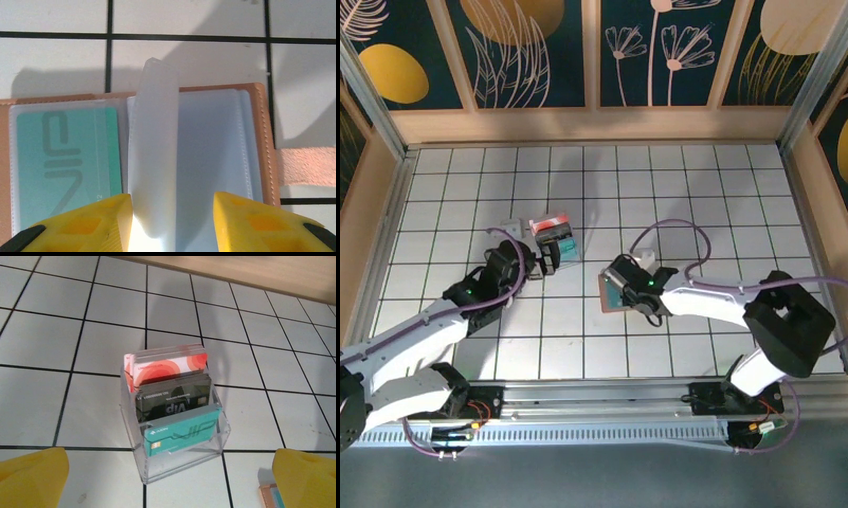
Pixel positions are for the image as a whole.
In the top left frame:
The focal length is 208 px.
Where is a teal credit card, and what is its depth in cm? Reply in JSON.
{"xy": [65, 157], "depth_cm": 11.2}
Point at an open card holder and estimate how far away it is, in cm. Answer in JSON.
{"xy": [218, 141], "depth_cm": 11.6}
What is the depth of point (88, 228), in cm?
7.1
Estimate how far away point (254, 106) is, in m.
0.12
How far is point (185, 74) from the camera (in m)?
0.13
